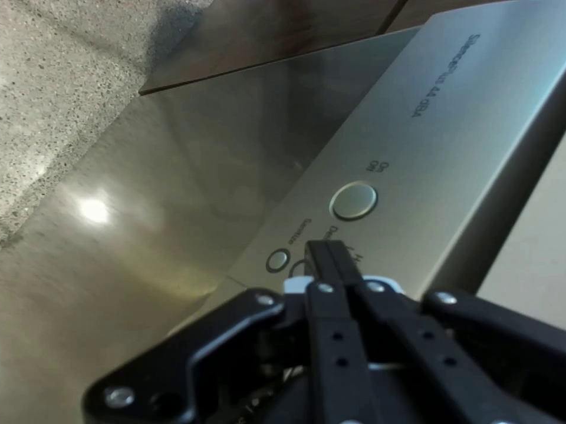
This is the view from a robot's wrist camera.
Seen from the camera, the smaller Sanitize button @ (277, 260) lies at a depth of 0.203m.
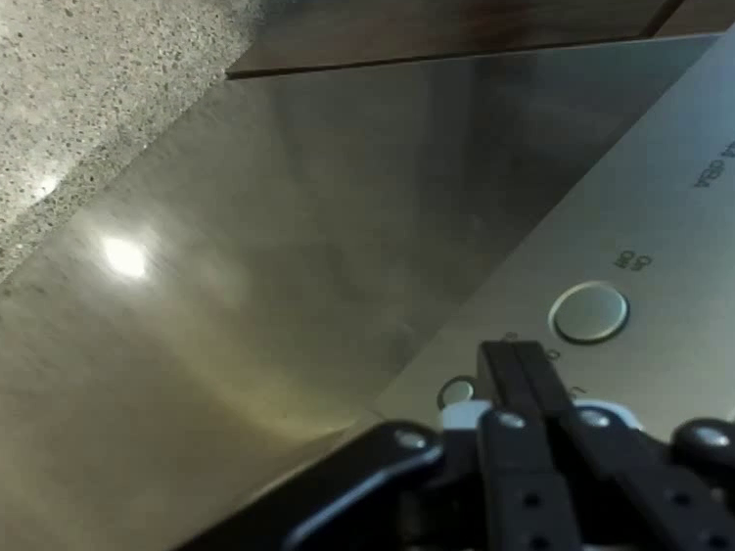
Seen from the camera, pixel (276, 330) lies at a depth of 0.341m.
